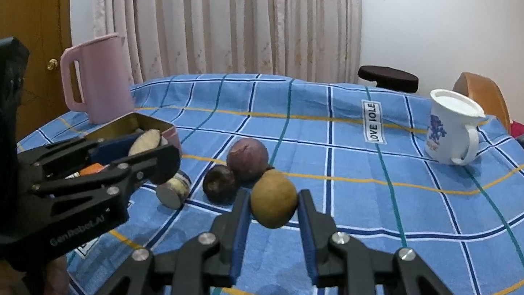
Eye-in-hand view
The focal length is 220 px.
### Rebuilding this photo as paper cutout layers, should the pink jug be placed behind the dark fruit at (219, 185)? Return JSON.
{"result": "yes"}

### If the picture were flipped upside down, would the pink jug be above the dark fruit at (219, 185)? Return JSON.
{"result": "no"}

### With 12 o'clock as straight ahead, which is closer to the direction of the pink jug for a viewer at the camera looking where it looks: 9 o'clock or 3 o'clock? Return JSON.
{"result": "9 o'clock"}

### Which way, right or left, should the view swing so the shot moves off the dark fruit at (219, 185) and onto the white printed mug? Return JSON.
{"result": "right"}

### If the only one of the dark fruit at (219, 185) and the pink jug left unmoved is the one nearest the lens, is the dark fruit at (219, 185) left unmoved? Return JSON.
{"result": "yes"}

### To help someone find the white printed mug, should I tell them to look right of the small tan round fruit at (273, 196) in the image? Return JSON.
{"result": "yes"}

